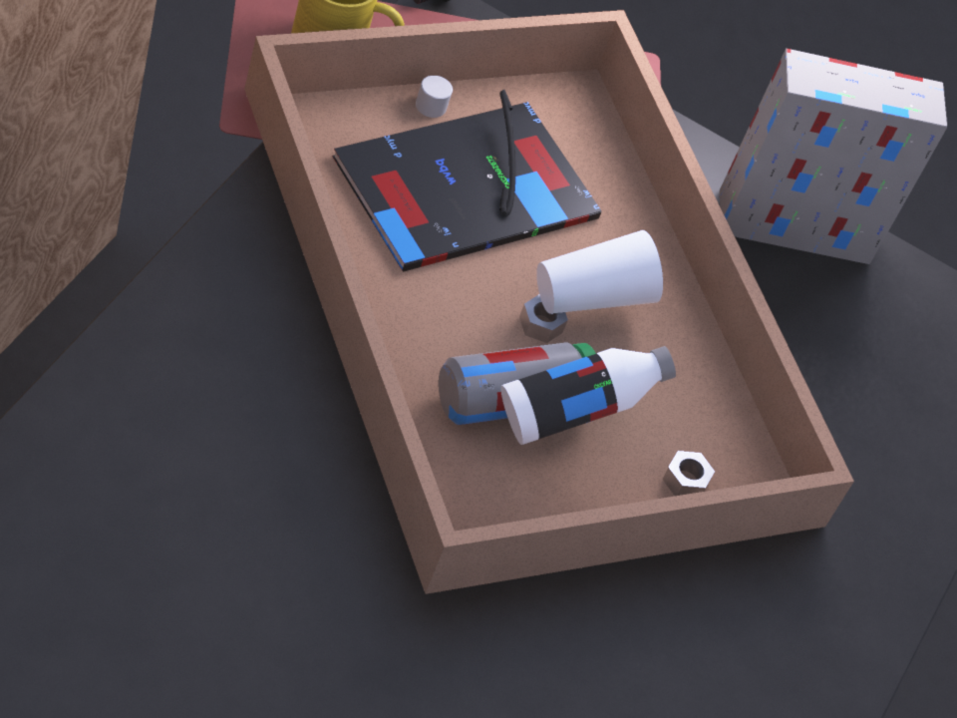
The depth of pixel (343, 135) is 2.31 meters.
The 3D distance between the nut at pixel (692, 467) and the cylinder at pixel (434, 96) comes to 0.48 meters.
The camera is separated from the nut at pixel (692, 467) by 2.14 meters.
Between pixel (351, 28) and pixel (711, 639), the distance is 0.72 meters.
The cylinder at pixel (434, 96) appears at a camera distance of 2.33 meters.
The book at pixel (463, 184) lies at roughly 2.29 meters from the camera.
Pixel (126, 658) lies at roughly 1.90 meters from the camera.
Pixel (351, 28) is at a depth of 2.31 meters.
